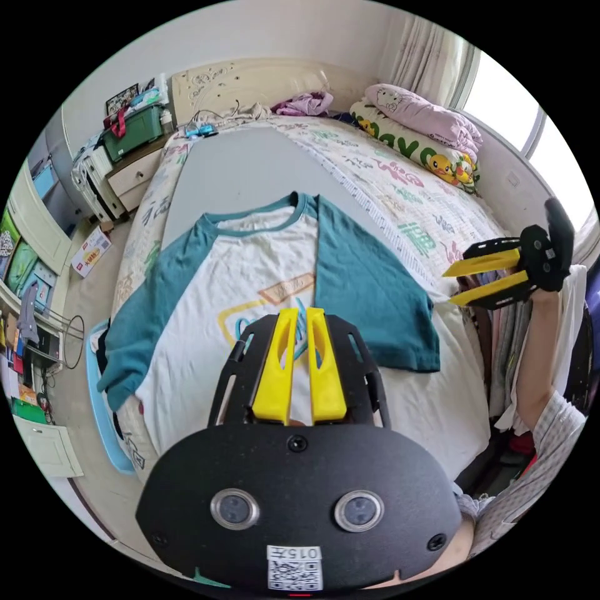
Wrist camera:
* **grey mat (x, y):** 250,162
* **patterned quilt position in the image:** 406,205
* **distance camera to pixel 411,375 (inches):** 8
